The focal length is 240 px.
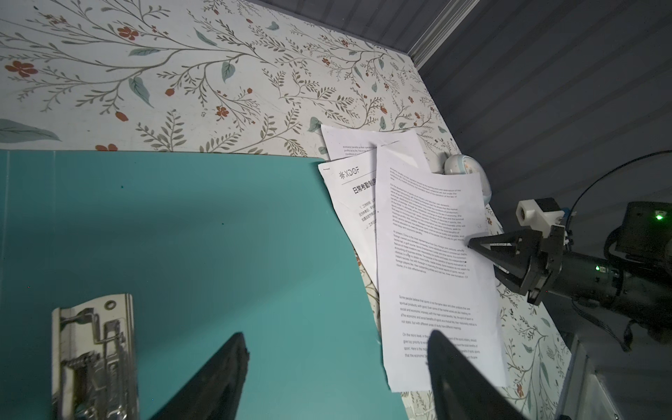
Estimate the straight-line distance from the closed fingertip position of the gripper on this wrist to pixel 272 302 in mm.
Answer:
130

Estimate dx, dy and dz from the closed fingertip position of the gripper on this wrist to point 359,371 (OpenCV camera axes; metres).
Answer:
(0.023, 0.094, 0.133)

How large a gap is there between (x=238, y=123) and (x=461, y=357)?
0.273m

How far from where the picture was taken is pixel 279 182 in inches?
10.16

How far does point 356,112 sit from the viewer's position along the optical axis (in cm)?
38.9

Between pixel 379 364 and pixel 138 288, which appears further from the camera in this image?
pixel 379 364

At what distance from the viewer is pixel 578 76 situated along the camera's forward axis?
1.446ft

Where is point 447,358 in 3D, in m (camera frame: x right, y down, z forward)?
(0.037, 0.046, 0.077)

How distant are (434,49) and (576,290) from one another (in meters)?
0.594

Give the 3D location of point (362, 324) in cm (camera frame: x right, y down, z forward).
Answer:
(2.7, 11.2, 24.7)

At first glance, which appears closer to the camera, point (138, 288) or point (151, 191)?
point (138, 288)

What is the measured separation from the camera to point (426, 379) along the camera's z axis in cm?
26.4

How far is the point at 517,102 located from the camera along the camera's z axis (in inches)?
20.30

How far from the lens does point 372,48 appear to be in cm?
51.0

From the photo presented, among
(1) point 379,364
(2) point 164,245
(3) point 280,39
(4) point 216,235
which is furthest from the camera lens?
(3) point 280,39

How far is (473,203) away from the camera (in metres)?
0.433

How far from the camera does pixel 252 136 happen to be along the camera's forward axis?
26.5cm

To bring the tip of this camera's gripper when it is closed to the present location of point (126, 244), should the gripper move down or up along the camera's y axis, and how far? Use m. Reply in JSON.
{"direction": "up", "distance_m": 0.027}

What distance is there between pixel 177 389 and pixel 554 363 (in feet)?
1.875

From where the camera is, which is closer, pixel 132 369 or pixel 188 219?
pixel 132 369

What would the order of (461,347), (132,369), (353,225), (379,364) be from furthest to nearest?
1. (461,347)
2. (353,225)
3. (379,364)
4. (132,369)

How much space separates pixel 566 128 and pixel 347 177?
47.7 centimetres

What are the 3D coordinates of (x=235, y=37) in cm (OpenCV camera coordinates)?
(-13.2, -21.1, 30.8)

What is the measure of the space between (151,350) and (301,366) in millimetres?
110

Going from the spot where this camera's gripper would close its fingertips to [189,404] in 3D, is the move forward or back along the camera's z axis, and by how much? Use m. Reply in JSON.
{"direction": "back", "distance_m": 0.033}

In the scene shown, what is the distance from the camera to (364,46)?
0.491 meters

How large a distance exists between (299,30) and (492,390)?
1.548 feet
